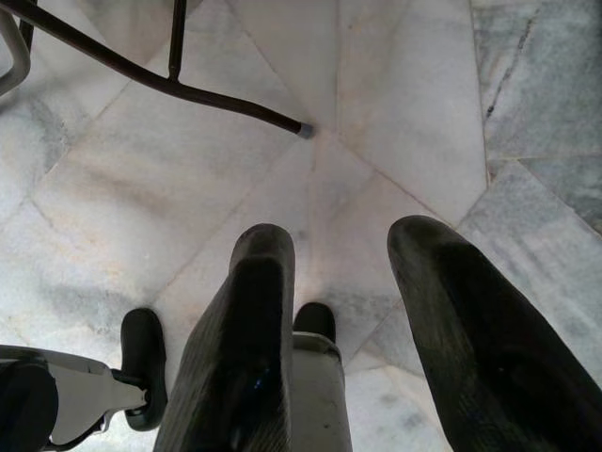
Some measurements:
How far away from the viewer does the pale marble floor located at 405,113 sit (centimetres)? Format: JSON
=> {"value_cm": 67.5}
What is the Euclidean distance between the spot at 112,147 and the pale marble floor located at 405,113 (centimetres)? Format: JSON
=> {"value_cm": 53.7}
Along the viewing direction, how far away is the spot at 499,200 (centimetres)? Format: JSON
=> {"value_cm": 64.9}
